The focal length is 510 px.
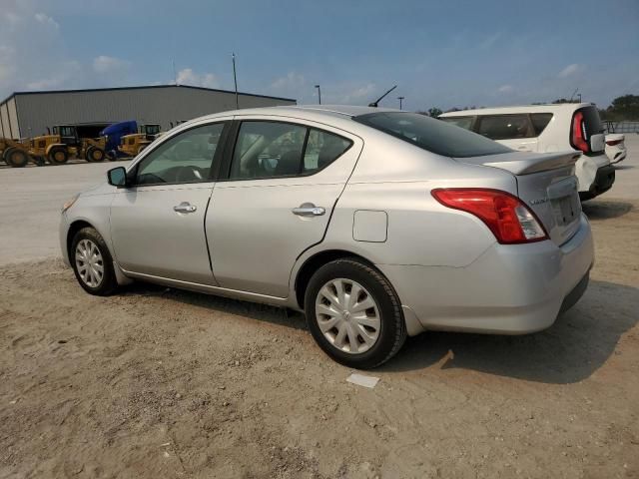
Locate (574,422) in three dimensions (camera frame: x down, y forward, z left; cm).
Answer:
(89, 250, -124)

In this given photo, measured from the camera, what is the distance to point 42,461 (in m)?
2.37

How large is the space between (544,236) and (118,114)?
6437 cm

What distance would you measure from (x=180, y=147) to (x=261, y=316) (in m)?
1.49

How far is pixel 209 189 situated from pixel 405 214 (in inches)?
62.7

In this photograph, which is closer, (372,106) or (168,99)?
(372,106)

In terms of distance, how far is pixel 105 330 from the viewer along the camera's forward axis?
3.95 m

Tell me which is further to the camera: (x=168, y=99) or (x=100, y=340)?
(x=168, y=99)

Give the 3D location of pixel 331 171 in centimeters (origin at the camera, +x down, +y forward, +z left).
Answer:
(-41, 311, -8)

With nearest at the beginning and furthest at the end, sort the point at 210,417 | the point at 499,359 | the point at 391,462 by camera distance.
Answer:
the point at 391,462 < the point at 210,417 < the point at 499,359

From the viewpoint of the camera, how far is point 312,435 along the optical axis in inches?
98.5

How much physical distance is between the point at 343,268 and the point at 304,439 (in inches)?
38.0

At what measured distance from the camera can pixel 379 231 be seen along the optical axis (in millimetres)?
2828

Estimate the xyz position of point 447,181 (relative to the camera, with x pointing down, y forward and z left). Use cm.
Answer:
(-31, 269, -67)

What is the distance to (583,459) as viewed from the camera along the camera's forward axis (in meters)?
2.23

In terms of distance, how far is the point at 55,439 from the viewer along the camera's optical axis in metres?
2.53

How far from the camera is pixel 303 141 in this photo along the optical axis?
3.32 m

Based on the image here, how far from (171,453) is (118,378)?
937mm

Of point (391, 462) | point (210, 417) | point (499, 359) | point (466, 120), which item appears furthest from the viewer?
point (466, 120)

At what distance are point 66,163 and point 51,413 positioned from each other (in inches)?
1280

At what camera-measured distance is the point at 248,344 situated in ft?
11.8

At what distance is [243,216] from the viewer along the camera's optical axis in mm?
3430

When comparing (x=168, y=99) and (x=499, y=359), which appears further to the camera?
(x=168, y=99)
